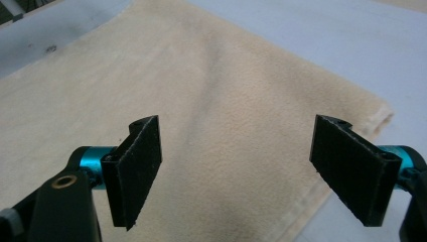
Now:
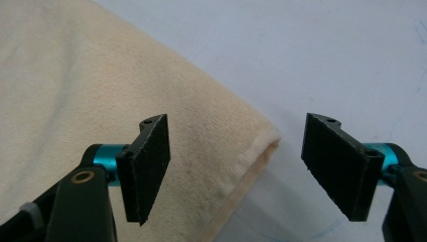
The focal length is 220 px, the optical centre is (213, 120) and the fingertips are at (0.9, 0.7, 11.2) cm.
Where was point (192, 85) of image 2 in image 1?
[319, 76]
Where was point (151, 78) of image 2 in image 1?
[282, 70]
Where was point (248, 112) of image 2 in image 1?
[363, 96]
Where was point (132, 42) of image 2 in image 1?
[263, 47]
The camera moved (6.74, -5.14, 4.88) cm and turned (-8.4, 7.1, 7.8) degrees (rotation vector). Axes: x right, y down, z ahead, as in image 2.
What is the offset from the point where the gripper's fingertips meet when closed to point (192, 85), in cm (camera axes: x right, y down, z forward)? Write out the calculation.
Match in image 1: (319, 76)
Lens distortion: small
Corrected for the turn = (319, 76) rotated by (8.4, -7.1, -7.8) degrees = (282, 32)
Parallax in x = 282 - 192 = 90 px
Pixels from centre = 282 - 213 = 69 px
Depth = (focal length * move right - pixels from centre * move ahead) / parallax = (220 * 6.74 - 69 * 4.88) / 90 = (1482.8 - 336.72) / 90 = 1146.08 / 90 = 12.7 cm
Right of the camera = (x - centre x) * depth / focal length = (192 - 213) * 12.7 / 220 = -1.2 cm
Down from the camera = (y - centre y) * depth / focal length = (85 - 120) * 12.7 / 220 = -2.0 cm
From the fingertips = (right, down, depth) - fingertips = (-1.2, -2.0, 12.7) - (0.9, 0.7, 11.2) = (-2.1, -2.7, 1.5) cm
Is that point where the fingertips would close? no
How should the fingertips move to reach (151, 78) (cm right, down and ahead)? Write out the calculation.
Match in image 1: (282, 70)
Lens distortion: small
Corrected for the turn = (282, 70) rotated by (8.4, -7.1, -7.8) degrees = (246, 29)
Parallax in x = 246 - 151 = 95 px
Pixels from centre = 246 - 213 = 33 px
Depth = (focal length * move right - pixels from centre * move ahead) / parallax = (220 * 6.74 - 33 * 4.88) / 95 = (1482.8 - 161.04) / 95 = 1321.76 / 95 = 13.9 cm
Right of the camera = (x - centre x) * depth / focal length = (151 - 213) * 13.9 / 220 = -3.9 cm
Down from the camera = (y - centre y) * depth / focal length = (78 - 120) * 13.9 / 220 = -2.7 cm
From the fingertips = (right, down, depth) - fingertips = (-3.9, -2.7, 13.9) - (0.9, 0.7, 11.2) = (-4.8, -3.4, 2.7) cm
Is that point where the fingertips would close? no
